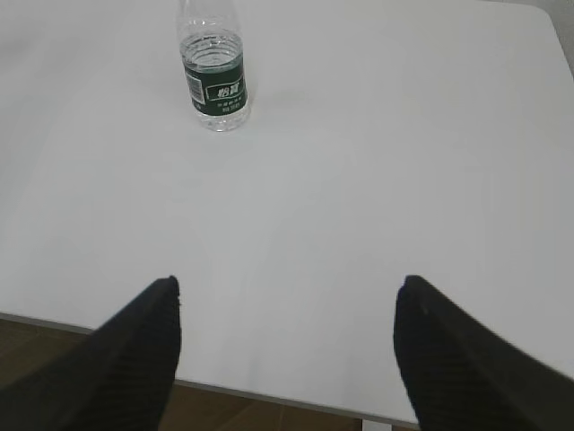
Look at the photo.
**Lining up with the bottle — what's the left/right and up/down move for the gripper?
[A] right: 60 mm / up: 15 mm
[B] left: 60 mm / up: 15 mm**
[B]

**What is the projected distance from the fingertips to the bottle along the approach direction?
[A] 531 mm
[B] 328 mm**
[B]

